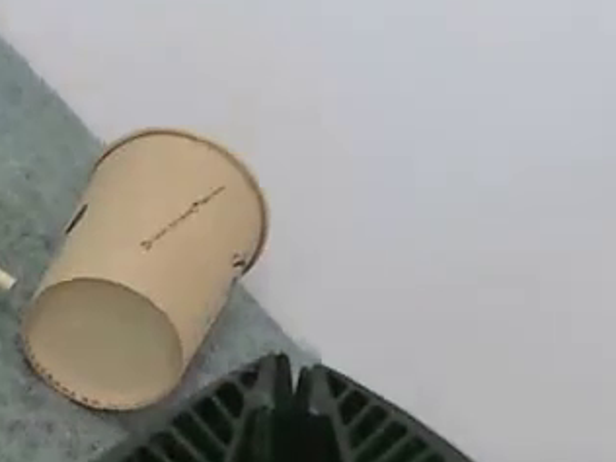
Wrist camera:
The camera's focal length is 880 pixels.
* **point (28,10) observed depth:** 0.423 metres
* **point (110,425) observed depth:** 0.300 metres
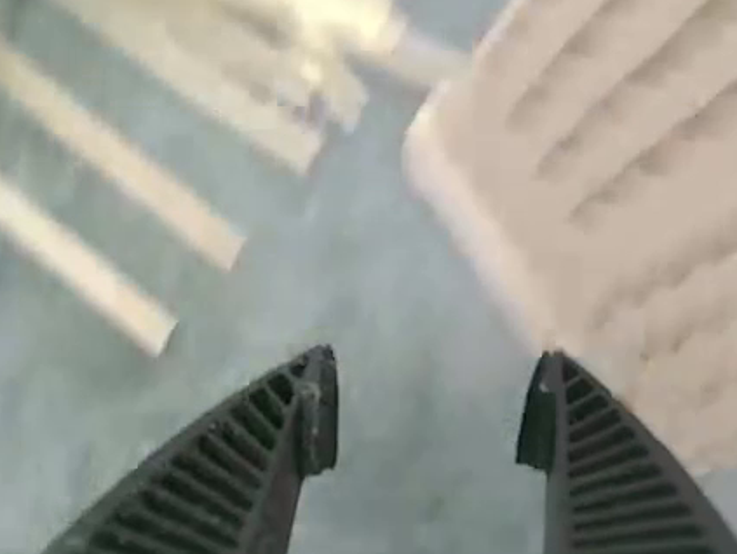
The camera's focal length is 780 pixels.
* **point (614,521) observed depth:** 0.094 metres
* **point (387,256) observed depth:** 0.233 metres
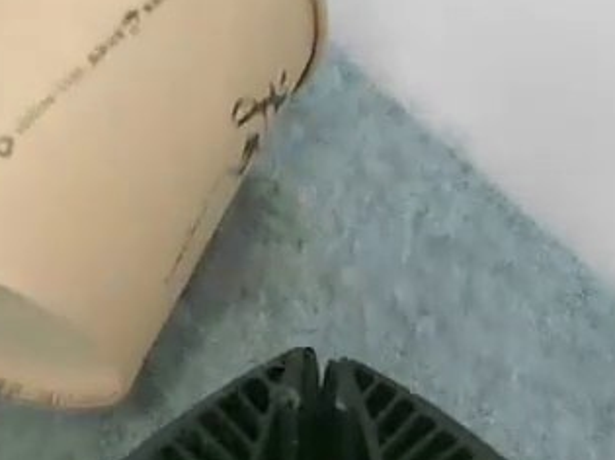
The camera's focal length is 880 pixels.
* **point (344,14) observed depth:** 0.266 metres
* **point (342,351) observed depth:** 0.221 metres
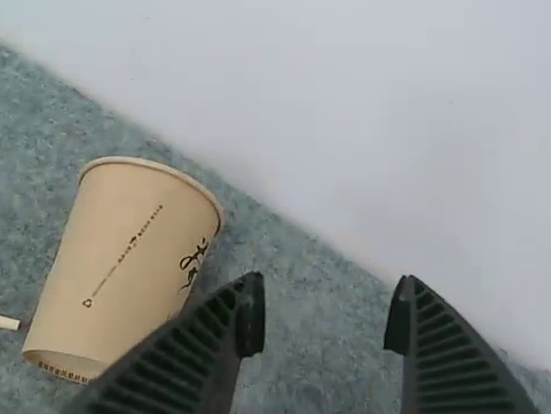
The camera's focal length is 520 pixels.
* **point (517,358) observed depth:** 0.340 metres
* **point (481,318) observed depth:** 0.348 metres
